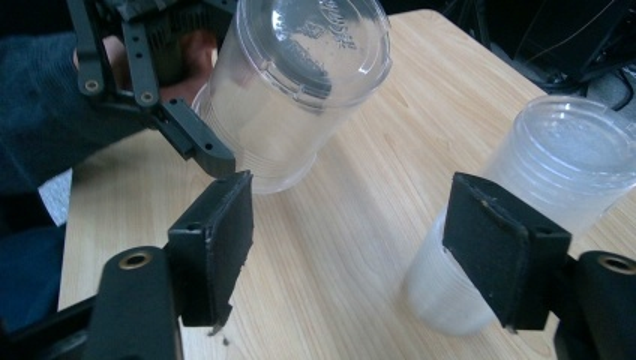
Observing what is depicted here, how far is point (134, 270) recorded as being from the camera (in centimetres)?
6.3

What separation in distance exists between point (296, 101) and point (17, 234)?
40.4 cm

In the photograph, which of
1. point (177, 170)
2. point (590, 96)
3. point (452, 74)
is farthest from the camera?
point (590, 96)

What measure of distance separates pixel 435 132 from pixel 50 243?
1.443 ft

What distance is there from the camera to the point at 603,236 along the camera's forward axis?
0.310 meters

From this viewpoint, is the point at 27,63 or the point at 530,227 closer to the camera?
the point at 530,227

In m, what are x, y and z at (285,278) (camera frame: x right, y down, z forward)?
(-0.027, 0.086, 0.284)

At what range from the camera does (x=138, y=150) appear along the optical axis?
37.9cm

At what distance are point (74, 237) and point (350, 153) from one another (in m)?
0.291

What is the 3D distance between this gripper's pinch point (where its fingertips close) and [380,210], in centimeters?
22.3

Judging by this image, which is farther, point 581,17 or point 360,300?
point 581,17

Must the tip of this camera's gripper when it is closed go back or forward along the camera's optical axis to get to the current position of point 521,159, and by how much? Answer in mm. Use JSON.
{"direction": "forward", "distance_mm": 26}

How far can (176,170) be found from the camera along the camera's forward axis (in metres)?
0.361

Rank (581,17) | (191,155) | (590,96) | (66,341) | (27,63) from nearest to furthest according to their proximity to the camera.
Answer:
(66,341), (191,155), (27,63), (581,17), (590,96)

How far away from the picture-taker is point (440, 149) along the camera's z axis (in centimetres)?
38.2

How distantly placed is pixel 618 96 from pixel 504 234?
1854 mm

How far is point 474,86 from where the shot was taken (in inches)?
18.09

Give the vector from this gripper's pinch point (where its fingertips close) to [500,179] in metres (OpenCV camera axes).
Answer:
(0.077, -0.007, 0.040)

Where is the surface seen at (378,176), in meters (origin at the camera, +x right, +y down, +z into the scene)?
(0.067, -0.003, 0.355)

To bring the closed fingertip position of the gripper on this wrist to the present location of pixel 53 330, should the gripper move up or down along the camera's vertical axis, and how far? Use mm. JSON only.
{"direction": "down", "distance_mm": 22}

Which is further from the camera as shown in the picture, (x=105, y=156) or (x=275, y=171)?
(x=105, y=156)

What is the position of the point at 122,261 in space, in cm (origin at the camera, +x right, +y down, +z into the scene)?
(-4.0, 1.7, 6.6)

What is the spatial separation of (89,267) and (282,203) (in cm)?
18.3

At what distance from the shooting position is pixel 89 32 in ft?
0.475

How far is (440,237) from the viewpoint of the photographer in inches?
8.10

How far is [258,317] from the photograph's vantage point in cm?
26.3
